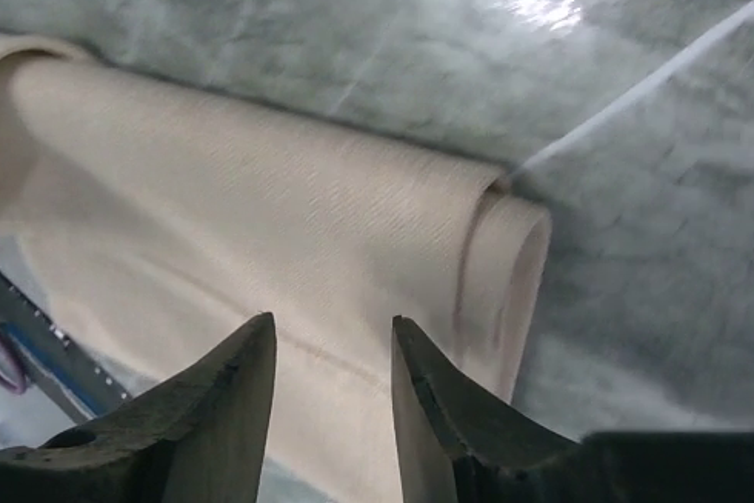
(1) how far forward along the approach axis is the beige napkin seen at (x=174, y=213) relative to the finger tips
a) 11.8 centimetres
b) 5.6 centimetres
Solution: b) 5.6 centimetres
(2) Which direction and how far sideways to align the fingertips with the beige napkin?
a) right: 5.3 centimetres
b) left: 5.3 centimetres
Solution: b) left: 5.3 centimetres
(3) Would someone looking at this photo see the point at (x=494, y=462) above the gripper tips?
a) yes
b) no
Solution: b) no
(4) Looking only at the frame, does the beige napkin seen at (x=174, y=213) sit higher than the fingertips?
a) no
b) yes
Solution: b) yes
